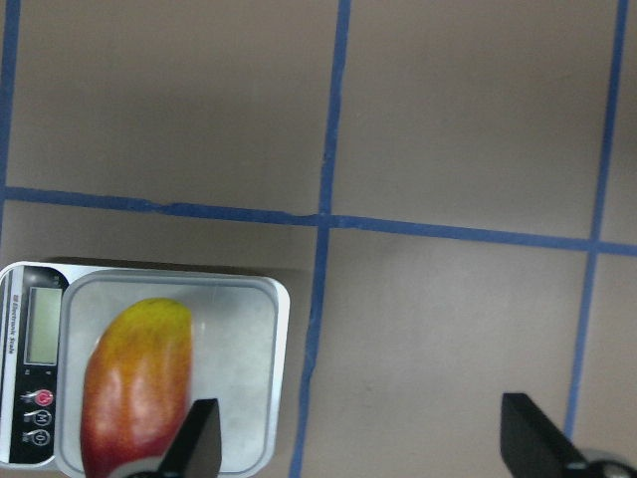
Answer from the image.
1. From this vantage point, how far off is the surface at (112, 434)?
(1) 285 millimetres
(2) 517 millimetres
1
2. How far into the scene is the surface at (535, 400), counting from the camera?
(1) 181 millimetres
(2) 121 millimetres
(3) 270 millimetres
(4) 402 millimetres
4
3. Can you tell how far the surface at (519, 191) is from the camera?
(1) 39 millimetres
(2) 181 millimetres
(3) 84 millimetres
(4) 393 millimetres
4
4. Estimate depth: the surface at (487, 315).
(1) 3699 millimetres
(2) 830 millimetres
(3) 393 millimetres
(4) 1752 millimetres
3
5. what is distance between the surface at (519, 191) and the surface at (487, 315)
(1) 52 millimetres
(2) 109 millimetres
2
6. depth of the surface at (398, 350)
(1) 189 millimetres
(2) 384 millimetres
2
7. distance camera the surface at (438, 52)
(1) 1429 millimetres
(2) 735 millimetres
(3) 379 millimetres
3
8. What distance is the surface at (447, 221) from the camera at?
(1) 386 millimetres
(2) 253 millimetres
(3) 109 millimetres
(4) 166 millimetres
1
